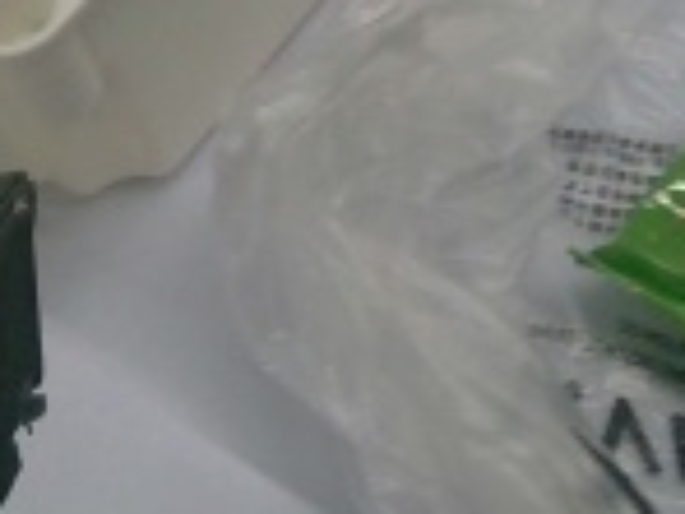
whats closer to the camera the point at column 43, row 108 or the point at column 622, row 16 the point at column 43, row 108
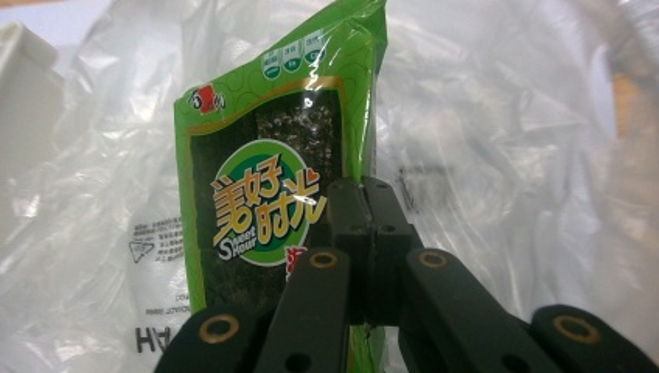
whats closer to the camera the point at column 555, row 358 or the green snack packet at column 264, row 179 the point at column 555, row 358
